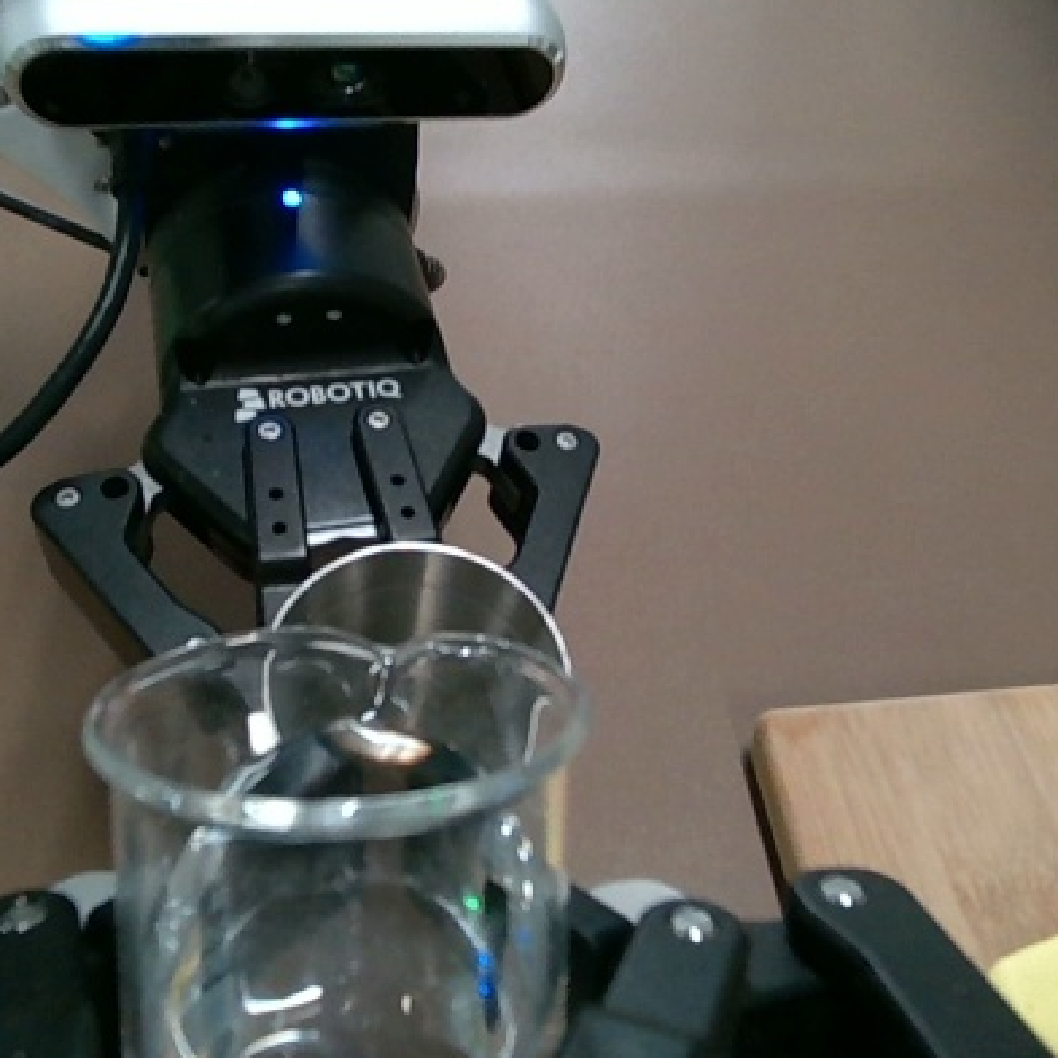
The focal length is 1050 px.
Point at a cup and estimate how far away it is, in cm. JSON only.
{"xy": [345, 897], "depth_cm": 10.8}
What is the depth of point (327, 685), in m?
0.14
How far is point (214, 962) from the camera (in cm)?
9.9
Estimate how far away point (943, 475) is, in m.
0.37
